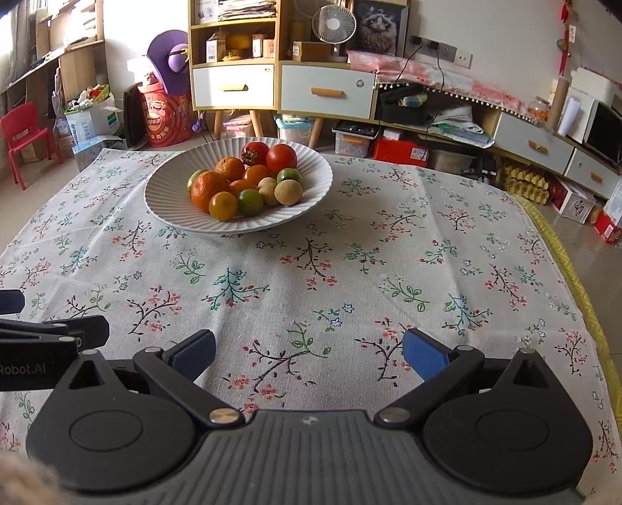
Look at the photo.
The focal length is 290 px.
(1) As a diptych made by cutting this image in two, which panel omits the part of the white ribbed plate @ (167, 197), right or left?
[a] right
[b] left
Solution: [a] right
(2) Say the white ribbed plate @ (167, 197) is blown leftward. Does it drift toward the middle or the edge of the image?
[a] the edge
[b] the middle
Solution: [a] the edge
